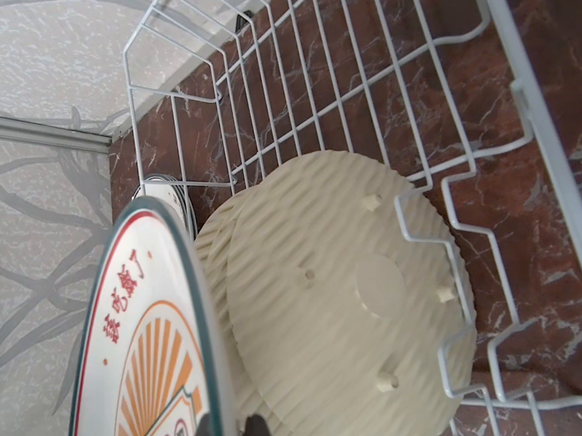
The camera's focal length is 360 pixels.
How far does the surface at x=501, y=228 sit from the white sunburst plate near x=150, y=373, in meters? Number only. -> 0.241
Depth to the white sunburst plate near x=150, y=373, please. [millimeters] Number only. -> 155
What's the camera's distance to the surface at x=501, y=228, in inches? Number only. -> 10.6
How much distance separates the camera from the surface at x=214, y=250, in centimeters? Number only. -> 22.1
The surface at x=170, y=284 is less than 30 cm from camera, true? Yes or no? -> Yes
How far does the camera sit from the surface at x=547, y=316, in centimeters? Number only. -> 25.4
